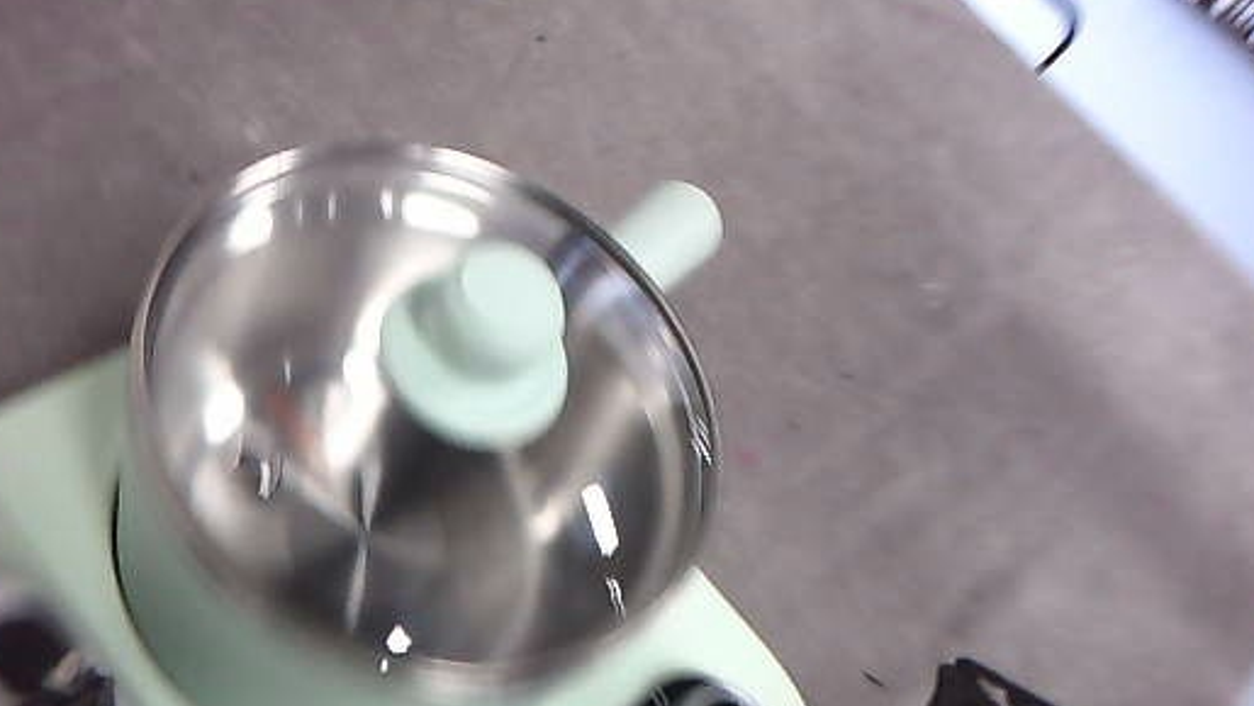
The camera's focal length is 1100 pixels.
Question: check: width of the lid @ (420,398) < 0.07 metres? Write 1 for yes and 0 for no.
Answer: 0

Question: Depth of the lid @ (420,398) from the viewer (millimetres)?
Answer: 266 millimetres

